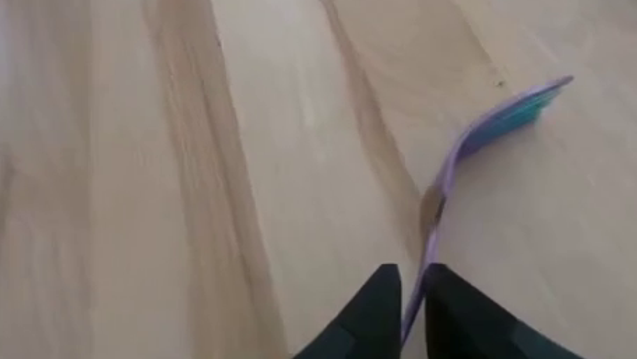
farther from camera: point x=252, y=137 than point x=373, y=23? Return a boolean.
False
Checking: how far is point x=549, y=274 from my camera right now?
It's roughly 0.11 m from the lens.
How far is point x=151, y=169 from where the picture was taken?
Maybe 0.14 m.
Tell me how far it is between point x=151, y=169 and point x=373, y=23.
Straight line: 0.09 m.
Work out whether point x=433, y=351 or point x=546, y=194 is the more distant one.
Point x=546, y=194 sits farther back.
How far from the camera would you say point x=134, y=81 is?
It's roughly 0.16 m from the lens.
